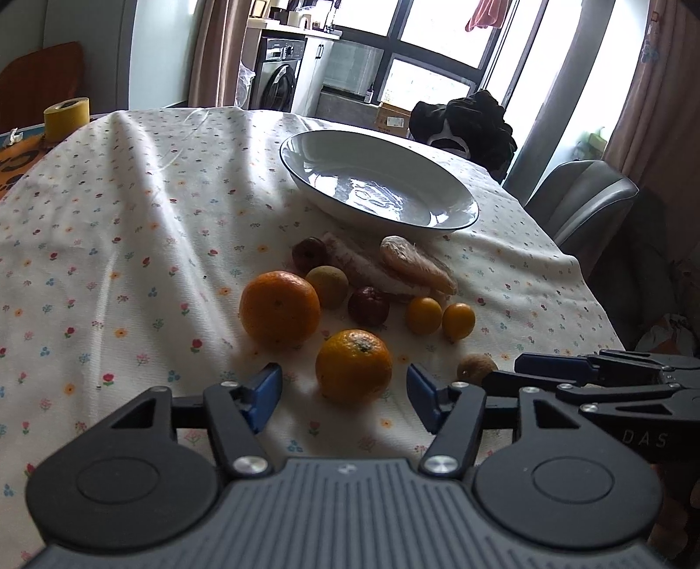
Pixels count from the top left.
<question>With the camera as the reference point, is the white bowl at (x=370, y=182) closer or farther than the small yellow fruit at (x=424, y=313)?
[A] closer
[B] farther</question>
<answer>[B] farther</answer>
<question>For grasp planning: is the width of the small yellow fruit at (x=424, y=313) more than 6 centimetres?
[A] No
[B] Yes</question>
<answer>[A] No</answer>
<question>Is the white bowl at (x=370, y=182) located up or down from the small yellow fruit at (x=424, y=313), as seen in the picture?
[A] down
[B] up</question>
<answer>[B] up</answer>
